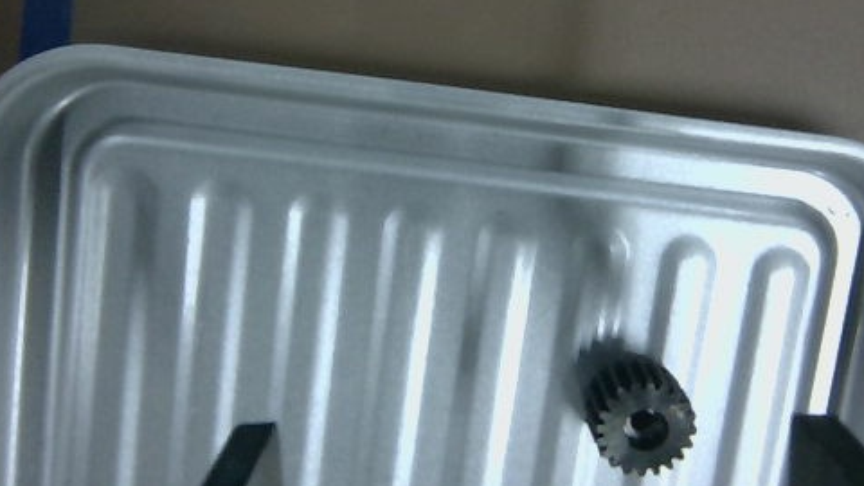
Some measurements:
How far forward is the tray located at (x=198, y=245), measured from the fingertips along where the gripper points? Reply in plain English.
Along the gripper's pointing direction, the tray located at (x=198, y=245) lies ahead of the fingertips by 0.9 inches.
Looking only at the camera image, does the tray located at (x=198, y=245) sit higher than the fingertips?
Yes.
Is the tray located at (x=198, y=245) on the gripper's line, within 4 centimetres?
no
